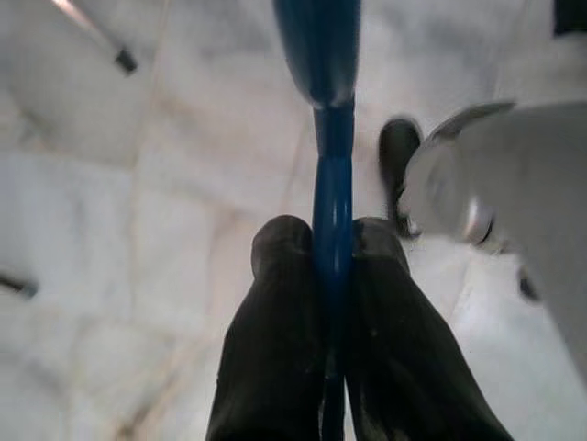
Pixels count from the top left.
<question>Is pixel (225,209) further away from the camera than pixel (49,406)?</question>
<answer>nope</answer>
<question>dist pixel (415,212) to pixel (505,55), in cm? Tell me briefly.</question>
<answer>The distance is about 38.7 cm.</answer>
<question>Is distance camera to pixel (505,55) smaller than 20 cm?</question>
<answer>nope</answer>
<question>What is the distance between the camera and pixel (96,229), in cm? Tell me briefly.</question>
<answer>65.8 cm, roughly.</answer>
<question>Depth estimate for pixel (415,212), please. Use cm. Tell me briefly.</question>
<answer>32.0 cm.</answer>
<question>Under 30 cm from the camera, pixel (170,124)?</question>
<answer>nope</answer>
